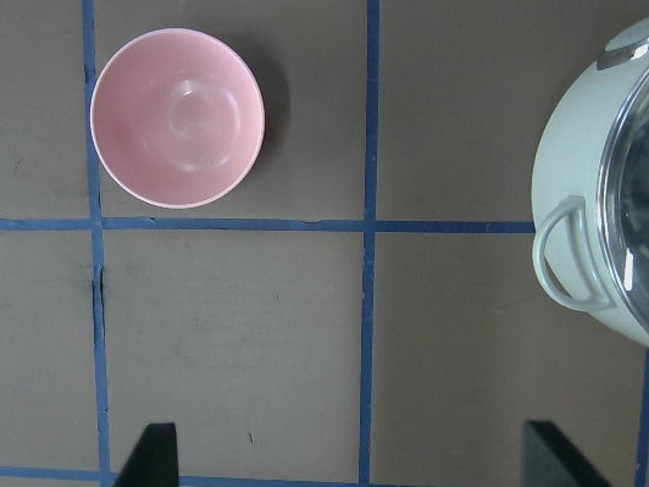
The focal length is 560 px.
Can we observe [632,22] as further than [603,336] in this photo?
No

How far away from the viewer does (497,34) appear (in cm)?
45.3

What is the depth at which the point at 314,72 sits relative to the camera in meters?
0.46

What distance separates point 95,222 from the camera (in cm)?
49.0

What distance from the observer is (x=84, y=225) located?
49.0cm

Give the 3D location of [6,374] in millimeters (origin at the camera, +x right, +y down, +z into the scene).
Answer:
(-294, 121, 514)

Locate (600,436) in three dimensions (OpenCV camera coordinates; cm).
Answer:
(23.7, 16.5, 49.6)

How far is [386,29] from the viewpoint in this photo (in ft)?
1.50

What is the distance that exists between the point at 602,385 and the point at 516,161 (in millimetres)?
204

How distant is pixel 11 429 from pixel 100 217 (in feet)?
0.73

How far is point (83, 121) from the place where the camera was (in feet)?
1.56

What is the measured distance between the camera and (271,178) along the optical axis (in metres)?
0.48

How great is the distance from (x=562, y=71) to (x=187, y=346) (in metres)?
0.39

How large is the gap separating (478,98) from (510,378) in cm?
23.9

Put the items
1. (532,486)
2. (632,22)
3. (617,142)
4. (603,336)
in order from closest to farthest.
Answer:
(532,486), (617,142), (632,22), (603,336)

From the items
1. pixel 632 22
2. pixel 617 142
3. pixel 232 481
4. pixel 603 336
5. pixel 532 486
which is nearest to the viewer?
pixel 532 486

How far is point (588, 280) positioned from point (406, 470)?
24.6 centimetres

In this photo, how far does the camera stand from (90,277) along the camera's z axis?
49.7cm

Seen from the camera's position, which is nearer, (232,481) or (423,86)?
(423,86)

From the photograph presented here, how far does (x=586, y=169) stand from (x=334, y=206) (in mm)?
195

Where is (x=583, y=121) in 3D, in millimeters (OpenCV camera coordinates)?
(177, -84, 391)

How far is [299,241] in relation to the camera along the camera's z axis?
0.48 metres

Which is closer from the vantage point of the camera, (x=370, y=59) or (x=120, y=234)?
(x=370, y=59)
